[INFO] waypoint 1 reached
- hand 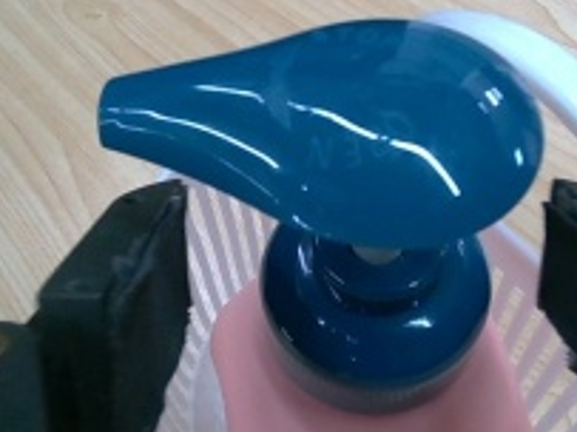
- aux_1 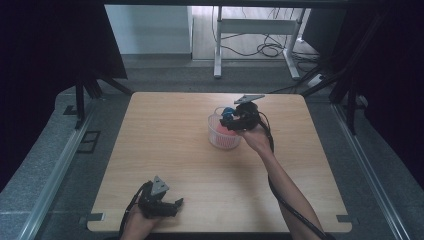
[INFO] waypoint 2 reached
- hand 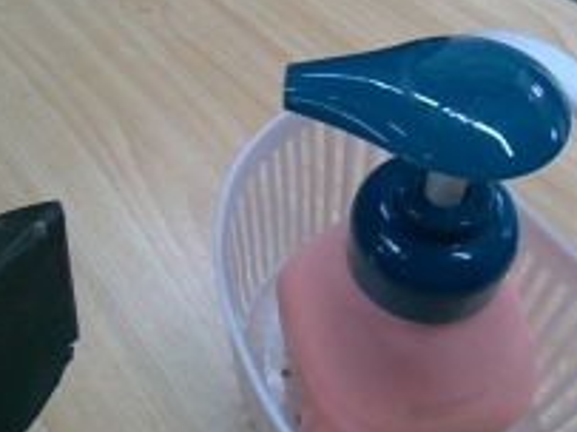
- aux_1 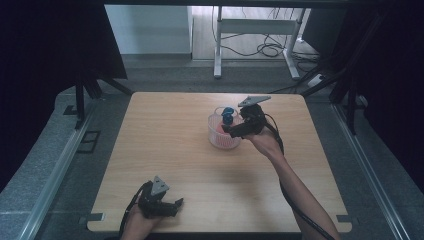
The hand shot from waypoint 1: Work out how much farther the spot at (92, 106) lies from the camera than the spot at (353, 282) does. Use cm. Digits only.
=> 22.2
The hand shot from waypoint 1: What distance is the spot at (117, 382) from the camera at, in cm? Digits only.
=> 7.1
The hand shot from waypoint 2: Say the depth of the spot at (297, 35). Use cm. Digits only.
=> 36.2
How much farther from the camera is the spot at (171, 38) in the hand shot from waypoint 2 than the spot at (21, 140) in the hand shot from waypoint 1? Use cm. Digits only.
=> 6.7
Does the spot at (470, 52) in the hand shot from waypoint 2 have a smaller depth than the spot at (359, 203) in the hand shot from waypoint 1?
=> No.
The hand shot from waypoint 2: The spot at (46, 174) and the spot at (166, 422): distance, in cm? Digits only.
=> 14.1
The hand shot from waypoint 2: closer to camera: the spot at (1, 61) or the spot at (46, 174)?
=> spot at (46, 174)
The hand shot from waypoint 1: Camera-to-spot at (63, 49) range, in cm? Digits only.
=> 33.1
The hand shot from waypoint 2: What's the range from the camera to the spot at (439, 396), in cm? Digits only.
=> 15.1
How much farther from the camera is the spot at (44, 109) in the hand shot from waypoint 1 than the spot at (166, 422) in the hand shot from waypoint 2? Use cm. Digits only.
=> 6.5
